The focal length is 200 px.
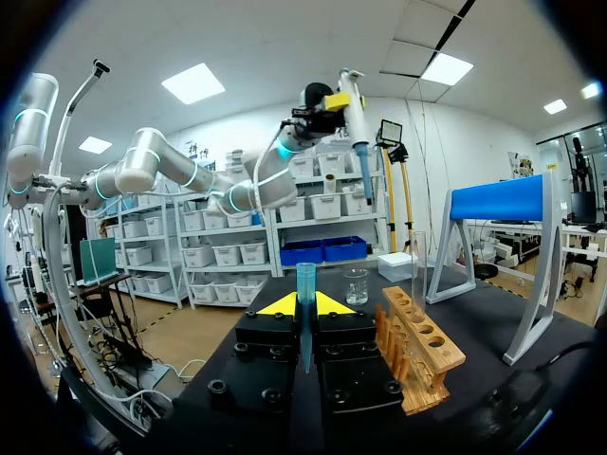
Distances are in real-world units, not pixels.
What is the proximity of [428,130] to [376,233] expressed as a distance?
177.5 centimetres

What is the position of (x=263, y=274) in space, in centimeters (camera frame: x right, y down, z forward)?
(-52.5, 61.6, 227.6)

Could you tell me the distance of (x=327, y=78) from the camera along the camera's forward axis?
6.393 ft

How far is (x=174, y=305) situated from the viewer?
6.846 ft

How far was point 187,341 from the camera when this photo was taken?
133.5 cm

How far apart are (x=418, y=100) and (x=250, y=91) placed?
2.469m

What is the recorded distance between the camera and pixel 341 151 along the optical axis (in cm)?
240.3

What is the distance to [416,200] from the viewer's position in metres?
2.382

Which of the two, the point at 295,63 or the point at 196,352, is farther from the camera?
the point at 295,63

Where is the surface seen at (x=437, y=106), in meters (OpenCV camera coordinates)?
(2.106, -1.874, 2.320)

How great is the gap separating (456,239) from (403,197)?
3.395ft

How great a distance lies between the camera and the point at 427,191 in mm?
2372

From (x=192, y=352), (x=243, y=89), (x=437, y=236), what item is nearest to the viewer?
(x=192, y=352)

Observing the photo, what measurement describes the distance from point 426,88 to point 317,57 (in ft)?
5.414

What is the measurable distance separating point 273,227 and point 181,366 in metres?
1.551

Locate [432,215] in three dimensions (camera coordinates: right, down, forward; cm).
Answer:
(171.3, -9.3, 237.3)

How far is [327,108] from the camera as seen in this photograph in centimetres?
27.2

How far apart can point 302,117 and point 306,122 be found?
2.1 cm

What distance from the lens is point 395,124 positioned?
164.7 cm

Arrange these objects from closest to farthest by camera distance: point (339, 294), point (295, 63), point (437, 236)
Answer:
point (339, 294), point (295, 63), point (437, 236)

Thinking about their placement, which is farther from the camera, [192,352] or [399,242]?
[399,242]

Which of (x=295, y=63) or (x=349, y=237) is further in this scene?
(x=349, y=237)

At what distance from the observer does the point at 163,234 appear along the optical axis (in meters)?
2.065
